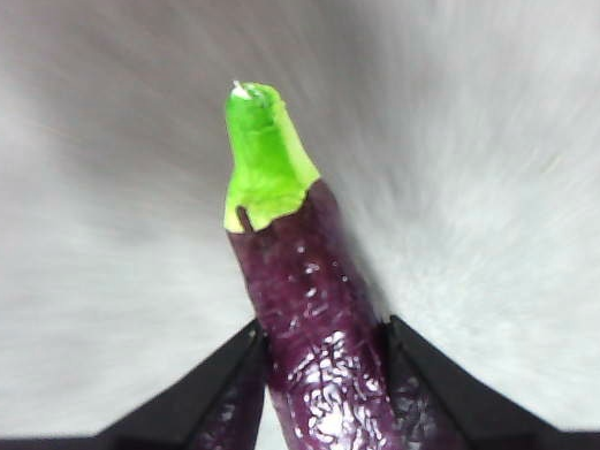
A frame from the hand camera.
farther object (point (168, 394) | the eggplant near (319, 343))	the eggplant near (319, 343)
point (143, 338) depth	19.3 cm
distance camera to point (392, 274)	19.3 cm
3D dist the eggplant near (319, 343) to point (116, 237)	10.1 cm
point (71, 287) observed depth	18.9 cm
